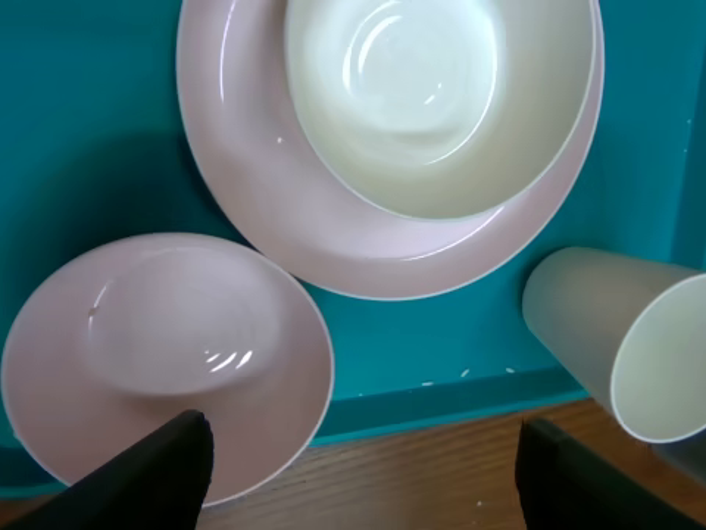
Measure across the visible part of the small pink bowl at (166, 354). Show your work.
True size ~ 11.9 cm
Edges: (6, 339), (332, 391)
Apparent size = sqrt((332 - 6)**2 + (391 - 339)**2) = 330 px
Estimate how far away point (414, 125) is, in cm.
21.8
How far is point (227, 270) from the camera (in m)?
0.204
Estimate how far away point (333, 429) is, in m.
0.249
